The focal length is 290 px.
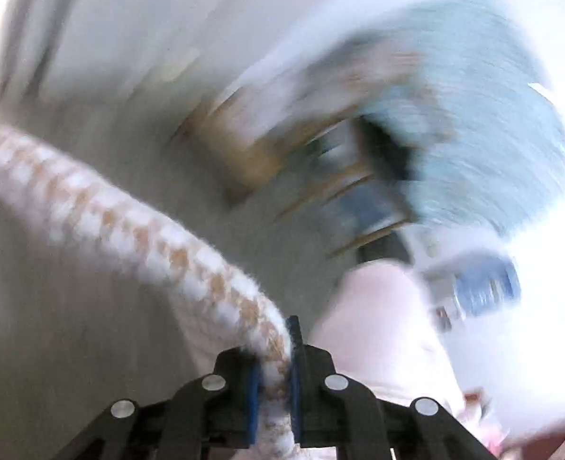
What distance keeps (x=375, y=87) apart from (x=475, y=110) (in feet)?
1.886

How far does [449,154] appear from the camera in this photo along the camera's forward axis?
1.220 metres

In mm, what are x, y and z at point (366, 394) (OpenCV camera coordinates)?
(21, 40, 62)

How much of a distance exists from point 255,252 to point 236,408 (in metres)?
0.808

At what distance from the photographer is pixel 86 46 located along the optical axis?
0.545 meters

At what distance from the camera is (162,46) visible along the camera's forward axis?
0.750 m

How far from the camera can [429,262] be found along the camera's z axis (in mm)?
1495

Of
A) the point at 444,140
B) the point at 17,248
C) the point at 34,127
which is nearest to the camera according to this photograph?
the point at 17,248

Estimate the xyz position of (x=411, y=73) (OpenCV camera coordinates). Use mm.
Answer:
(592, -729, 1124)

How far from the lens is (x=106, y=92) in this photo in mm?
695

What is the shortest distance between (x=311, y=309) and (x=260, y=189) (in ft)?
1.461

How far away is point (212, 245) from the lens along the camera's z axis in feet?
2.481

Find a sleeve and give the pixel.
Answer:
[136,222]

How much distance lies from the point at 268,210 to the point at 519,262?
4.466 feet

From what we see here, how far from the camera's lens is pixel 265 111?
1.005 metres

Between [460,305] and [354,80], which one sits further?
[460,305]

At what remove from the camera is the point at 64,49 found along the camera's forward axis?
49.5cm

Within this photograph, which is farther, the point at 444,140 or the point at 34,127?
the point at 444,140
